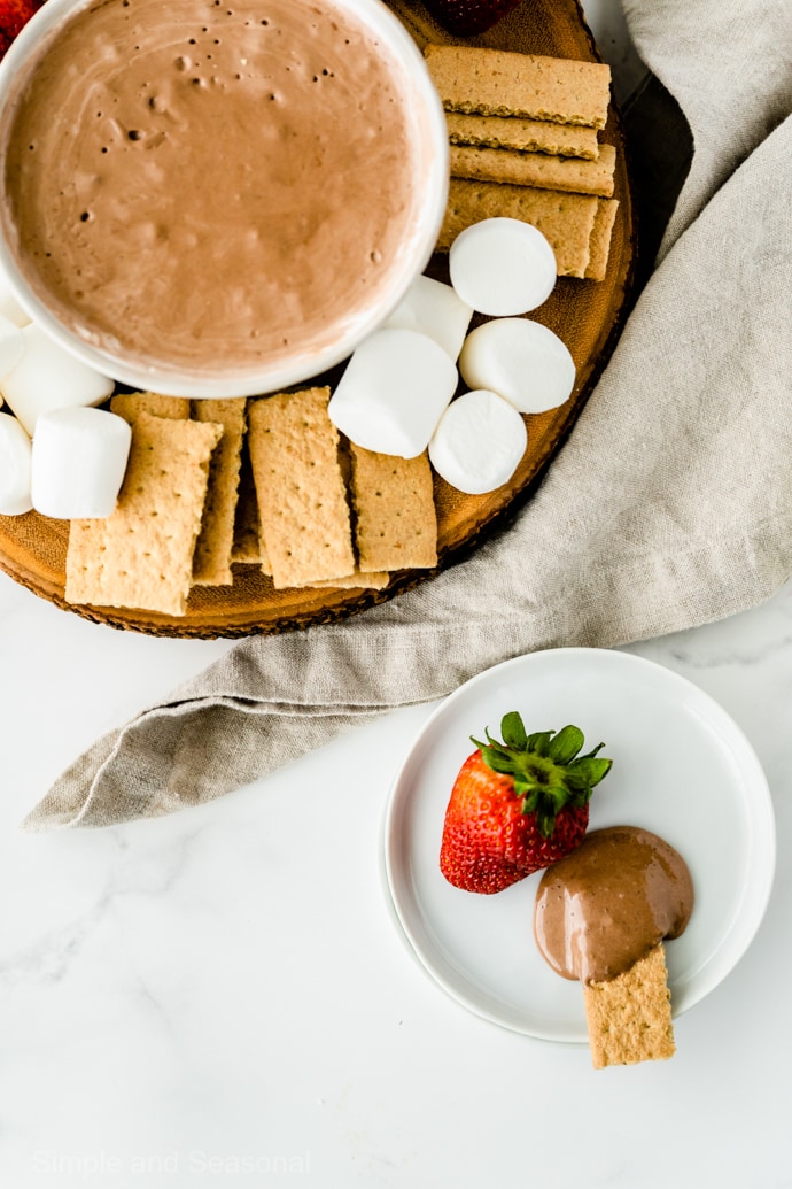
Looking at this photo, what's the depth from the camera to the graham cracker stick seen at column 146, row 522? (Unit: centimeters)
Close to 50.1 centimetres.
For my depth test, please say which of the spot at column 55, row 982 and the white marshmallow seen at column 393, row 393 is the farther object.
The spot at column 55, row 982 is farther.
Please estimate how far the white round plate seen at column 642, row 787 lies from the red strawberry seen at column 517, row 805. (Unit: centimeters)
It's about 5.6 centimetres.
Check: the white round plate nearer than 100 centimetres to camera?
Yes.
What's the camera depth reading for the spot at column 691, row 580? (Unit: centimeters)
About 55.0 centimetres from the camera.
